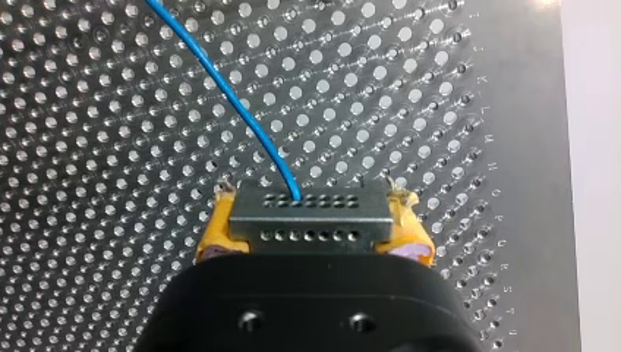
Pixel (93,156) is 0.0 cm above the tabletop.
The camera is 30.9 cm above the tabletop.
